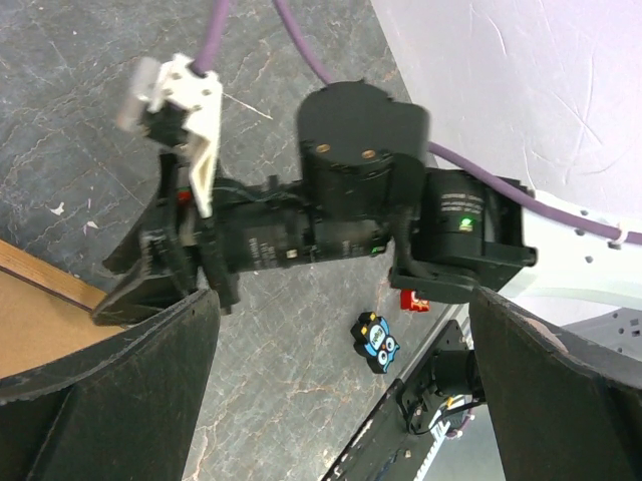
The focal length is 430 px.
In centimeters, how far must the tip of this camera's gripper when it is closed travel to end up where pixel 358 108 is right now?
10.9

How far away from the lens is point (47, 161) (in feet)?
1.111

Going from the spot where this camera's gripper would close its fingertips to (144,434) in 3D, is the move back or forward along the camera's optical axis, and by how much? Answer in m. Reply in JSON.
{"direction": "back", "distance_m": 0.053}

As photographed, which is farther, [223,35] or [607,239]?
[223,35]

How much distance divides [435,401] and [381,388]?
0.109 metres

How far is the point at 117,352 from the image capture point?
92 mm

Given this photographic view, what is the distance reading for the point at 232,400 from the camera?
0.404m

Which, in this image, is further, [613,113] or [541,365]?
[613,113]

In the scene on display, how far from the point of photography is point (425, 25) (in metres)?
0.735

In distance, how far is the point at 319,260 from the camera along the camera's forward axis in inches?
11.22

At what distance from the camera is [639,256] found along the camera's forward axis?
0.257 m

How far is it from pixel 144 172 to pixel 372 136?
0.255 metres

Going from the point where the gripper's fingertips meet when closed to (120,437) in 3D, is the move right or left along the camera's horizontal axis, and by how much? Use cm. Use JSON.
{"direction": "left", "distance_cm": 4.6}

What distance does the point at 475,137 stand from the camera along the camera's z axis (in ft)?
2.502

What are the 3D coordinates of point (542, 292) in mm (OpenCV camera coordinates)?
(147, 34, 279)

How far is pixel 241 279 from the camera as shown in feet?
1.437

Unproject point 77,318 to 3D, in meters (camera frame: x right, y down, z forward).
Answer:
(-0.176, 0.057, 0.325)

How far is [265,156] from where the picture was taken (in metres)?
0.493

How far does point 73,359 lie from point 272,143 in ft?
1.435

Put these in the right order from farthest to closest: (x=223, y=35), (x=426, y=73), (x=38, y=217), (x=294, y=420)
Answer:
(x=426, y=73) → (x=223, y=35) → (x=294, y=420) → (x=38, y=217)

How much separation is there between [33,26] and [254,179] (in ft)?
0.727

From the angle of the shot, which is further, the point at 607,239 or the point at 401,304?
the point at 401,304

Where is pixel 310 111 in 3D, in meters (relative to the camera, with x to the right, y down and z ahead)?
(-0.005, -0.064, 0.216)

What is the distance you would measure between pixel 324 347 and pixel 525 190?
29.9 centimetres

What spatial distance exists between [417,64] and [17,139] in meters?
0.643

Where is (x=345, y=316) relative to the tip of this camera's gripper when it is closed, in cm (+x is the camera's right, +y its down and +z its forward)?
(2.3, 7.4, 38.3)

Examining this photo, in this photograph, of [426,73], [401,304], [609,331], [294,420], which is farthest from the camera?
[426,73]
